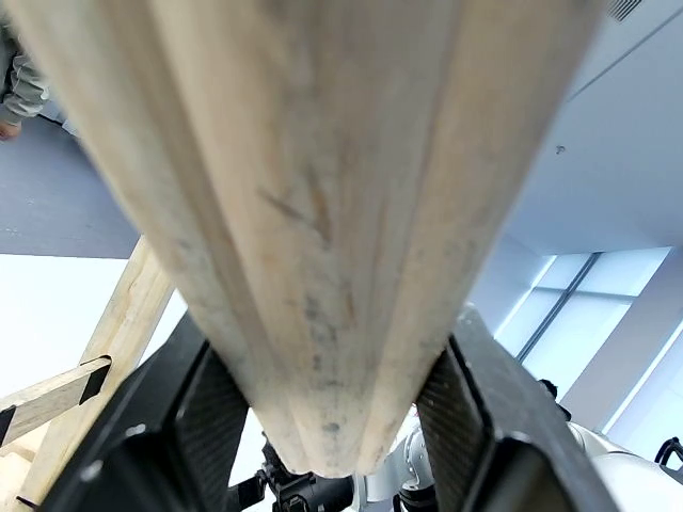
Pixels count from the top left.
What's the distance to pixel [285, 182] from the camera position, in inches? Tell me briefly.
The camera sees pixel [285, 182] at a depth of 1.5 inches.
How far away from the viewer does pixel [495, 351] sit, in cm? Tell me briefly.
The depth of pixel [495, 351] is 6.2 centimetres.
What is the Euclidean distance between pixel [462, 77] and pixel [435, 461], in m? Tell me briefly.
The straight-line distance between pixel [462, 77] and pixel [435, 461] is 0.070 metres.
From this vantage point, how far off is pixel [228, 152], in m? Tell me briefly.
The distance from the camera to pixel [228, 152] is 0.036 metres.
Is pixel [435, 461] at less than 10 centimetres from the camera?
Yes.
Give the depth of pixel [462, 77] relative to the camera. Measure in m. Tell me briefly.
Relative to the camera, pixel [462, 77] sits at a depth of 0.033 metres.
